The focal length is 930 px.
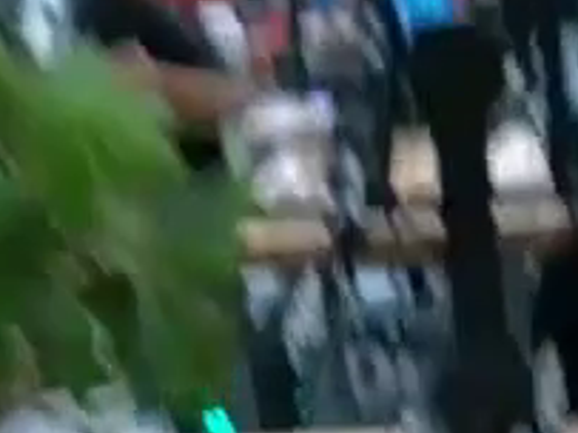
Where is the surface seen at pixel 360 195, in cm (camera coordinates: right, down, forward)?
(14.4, -3.9, 183.6)

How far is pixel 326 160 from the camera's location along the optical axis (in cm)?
197.9

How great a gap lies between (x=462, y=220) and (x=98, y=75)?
1.404 feet

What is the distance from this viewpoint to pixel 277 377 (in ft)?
7.231

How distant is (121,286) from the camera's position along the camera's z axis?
0.278m

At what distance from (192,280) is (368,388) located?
7.807 ft

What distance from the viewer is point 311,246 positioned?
174.7 centimetres

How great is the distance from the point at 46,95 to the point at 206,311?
0.081 metres

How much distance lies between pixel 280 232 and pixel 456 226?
1.136 meters

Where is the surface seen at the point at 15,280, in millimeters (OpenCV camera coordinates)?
(-71, 18, 251)

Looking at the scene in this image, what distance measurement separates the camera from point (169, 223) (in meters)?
0.286

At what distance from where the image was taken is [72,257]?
0.266 metres

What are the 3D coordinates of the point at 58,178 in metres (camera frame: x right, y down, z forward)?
(-0.063, -0.010, 0.267)

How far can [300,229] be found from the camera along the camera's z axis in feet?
5.917

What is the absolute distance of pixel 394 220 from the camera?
5.727 feet

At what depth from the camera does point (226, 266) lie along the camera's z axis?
0.304m
